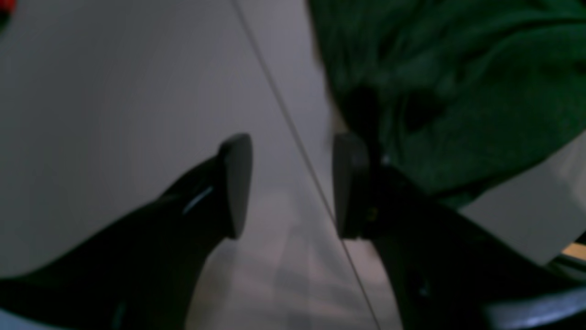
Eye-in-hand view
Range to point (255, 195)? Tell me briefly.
The depth at point (255, 195) is 17.1 cm.
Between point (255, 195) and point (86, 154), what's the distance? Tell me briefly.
Between point (255, 195) and point (86, 154), the distance is 10.9 cm.
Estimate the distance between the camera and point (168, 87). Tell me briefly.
Point (168, 87) lies at roughly 16.1 cm from the camera.
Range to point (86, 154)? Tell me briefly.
The image puts point (86, 154) at a depth of 15.6 cm.
